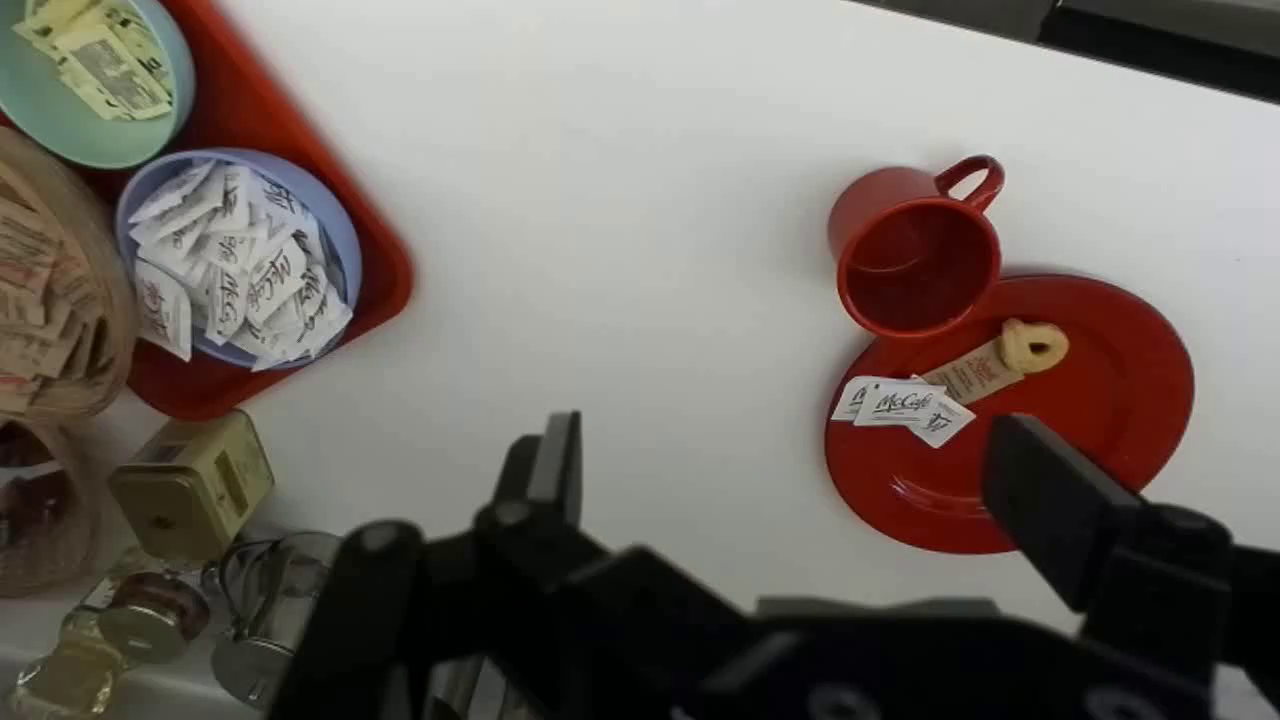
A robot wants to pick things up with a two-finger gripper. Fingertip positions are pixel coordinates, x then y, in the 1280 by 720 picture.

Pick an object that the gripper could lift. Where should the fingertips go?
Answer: [[807, 239], [884, 227]]

